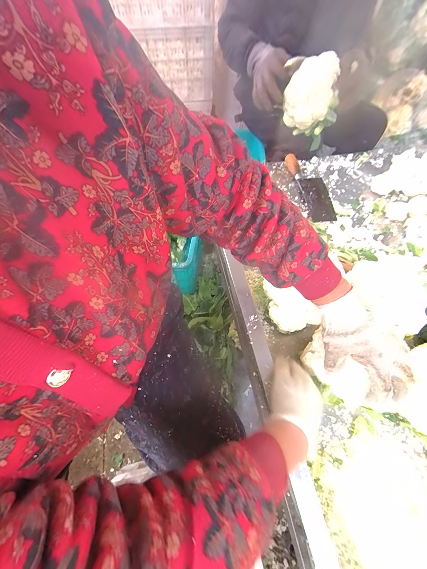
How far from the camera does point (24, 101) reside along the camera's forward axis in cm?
11.8

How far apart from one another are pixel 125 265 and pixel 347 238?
2.094 feet

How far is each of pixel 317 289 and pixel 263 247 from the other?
10.7cm

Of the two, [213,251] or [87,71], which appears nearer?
[87,71]

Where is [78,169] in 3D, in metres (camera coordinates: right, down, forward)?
(-0.091, -0.077, 0.148)

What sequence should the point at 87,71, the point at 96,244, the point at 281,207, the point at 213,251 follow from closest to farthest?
the point at 87,71, the point at 96,244, the point at 281,207, the point at 213,251

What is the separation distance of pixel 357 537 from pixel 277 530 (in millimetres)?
414

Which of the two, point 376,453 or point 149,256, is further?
point 376,453

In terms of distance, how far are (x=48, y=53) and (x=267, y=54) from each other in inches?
29.41

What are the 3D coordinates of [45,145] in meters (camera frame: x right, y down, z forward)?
(-0.102, -0.084, 0.134)

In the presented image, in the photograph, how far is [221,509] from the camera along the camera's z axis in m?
0.196

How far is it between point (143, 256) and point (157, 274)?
0.030 meters

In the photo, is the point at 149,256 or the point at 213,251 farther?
the point at 213,251

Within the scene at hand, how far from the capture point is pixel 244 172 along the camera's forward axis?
0.884ft

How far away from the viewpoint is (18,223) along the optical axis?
0.131m

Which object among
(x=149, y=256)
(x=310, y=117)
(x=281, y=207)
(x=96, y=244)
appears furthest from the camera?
(x=310, y=117)

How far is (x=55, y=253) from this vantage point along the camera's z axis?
14.6 cm

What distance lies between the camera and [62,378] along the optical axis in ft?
0.518

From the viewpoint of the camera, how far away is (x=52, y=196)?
0.145 m

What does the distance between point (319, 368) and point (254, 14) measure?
3.297ft

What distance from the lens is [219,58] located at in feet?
3.875

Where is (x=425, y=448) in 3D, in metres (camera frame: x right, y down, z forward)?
(0.405, 0.314, 0.424)

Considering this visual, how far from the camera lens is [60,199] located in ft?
0.486
